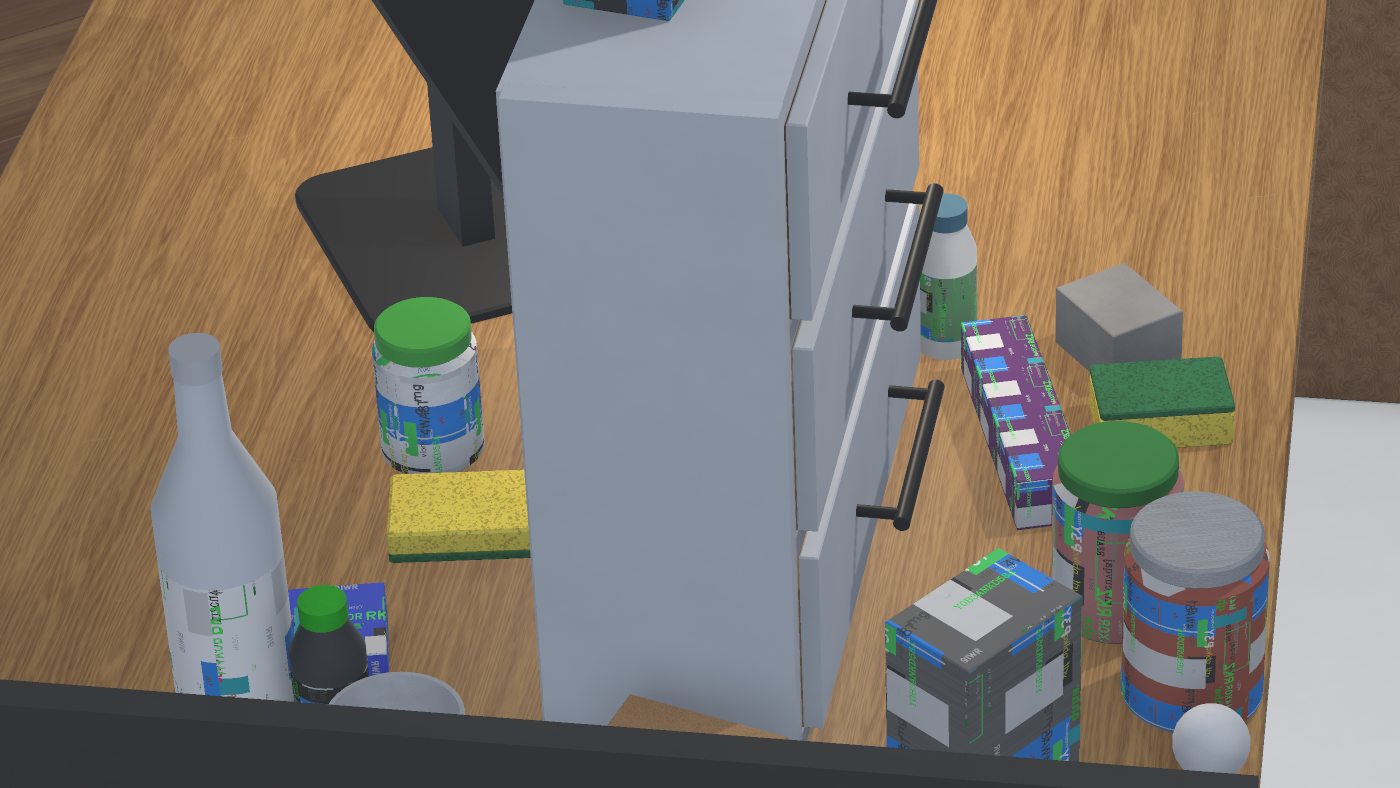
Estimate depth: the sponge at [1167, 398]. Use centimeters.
296cm.

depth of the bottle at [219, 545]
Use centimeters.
262cm.

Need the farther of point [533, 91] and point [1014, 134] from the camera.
Point [1014, 134].

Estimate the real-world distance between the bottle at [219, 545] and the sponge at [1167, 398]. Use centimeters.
69cm.

